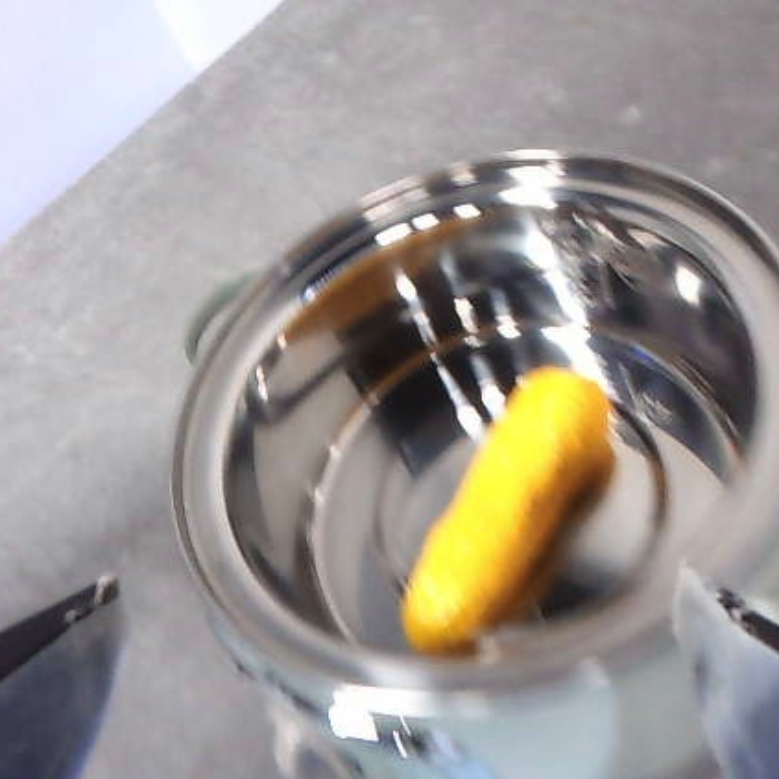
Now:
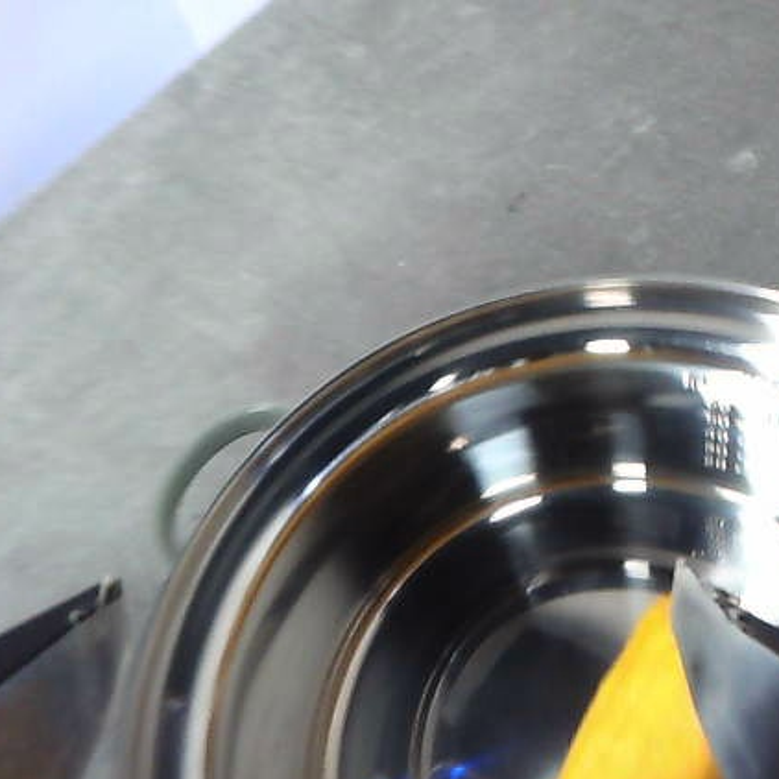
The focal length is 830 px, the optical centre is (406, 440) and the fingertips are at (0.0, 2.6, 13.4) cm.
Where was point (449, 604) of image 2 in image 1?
[406, 413]
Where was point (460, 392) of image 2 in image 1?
[384, 251]
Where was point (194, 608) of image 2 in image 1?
[213, 384]
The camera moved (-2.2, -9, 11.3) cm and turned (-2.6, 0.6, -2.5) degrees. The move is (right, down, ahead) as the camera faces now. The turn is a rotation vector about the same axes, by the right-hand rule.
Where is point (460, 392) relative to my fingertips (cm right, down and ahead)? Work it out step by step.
Match in image 1: (384, 251)
Lens distortion: small
Without the rotation = (384, 251) rotated by (2.6, -0.6, 2.5) degrees = (384, 210)
Shift in y = 210 − 392 = -182 px
Pixels from centre = 210 − 440 = -230 px
Depth = (focal length × move down − pixels from centre × move ahead) ÷ shift = (830 × (-9) − (-230) × 11.3) ÷ (-182) = (-7470 − (-2599)) ÷ (-182) = -4871 ÷ (-182) = 26.8 cm
Right of the camera = (x − centre x) × depth ÷ focal length = (460 − 406) × 26.8 ÷ 830 = 1.7 cm
Down from the camera = (y − centre y) × depth ÷ focal length = (392 − 440) × 26.8 ÷ 830 = -1.5 cm
Offset = (right, down, depth) − fingertips = (1.7, -1.5, 26.8) − (0.0, 2.6, 13.4) = (1.7, -4.1, 13.4) cm
Would the fingertips close on that exact spot? no
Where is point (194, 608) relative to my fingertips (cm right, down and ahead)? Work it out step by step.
Match in image 1: (213, 384)
Lens distortion: small
Without the rotation = (213, 384) rotated by (2.6, -0.6, 2.5) degrees = (206, 337)
Shift in y = 337 − 608 = -271 px
Pixels from centre = 337 − 440 = -103 px
Depth = (focal length × move down − pixels from centre × move ahead) ÷ shift = (830 × (-9) − (-103) × 11.3) ÷ (-271) = (-7470 − (-1163.9)) ÷ (-271) = -6306.1 ÷ (-271) = 23.3 cm
Right of the camera = (x − centre x) × depth ÷ focal length = (194 − 406) × 23.3 ÷ 830 = -6.0 cm
Down from the camera = (y − centre y) × depth ÷ focal length = (608 − 440) × 23.3 ÷ 830 = 4.7 cm
Offset = (right, down, depth) − fingertips = (-6.0, 4.7, 23.3) − (0.0, 2.6, 13.4) = (-6.0, 2.1, 9.9) cm
Would the fingertips close on that exact spot? no
